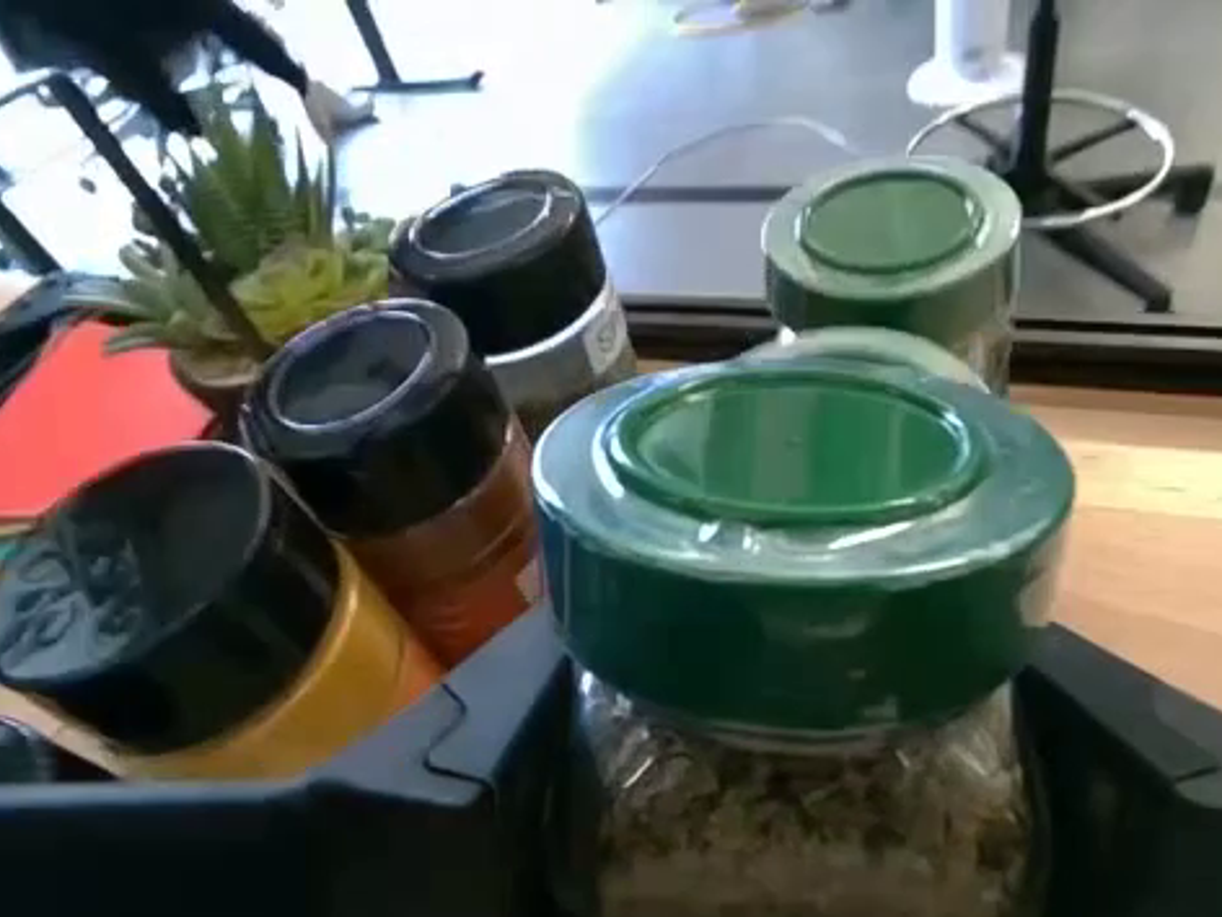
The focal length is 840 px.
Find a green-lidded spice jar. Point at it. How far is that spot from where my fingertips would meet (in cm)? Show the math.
Where the fingertips would meet: at (776, 611), depth: about 10.9 cm
Green-lidded spice jar: at (809, 506), depth: about 6.9 cm
Forward = object depth - fingertip depth = 6.9 - 10.9 = -4.0 cm
Right of the fingertips: about -0.1 cm
Down from the fingertips: about -1.5 cm
Total distance = sqrt(forward^2 + right^2 + down^2) = sqrt((-4.0)^2 + (-0.1)^2 + (-1.5)^2) = 4.3 cm
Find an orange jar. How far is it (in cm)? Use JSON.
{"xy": [376, 415], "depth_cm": 14.4}
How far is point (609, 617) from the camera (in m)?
0.067
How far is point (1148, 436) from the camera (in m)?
0.296
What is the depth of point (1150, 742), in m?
0.064
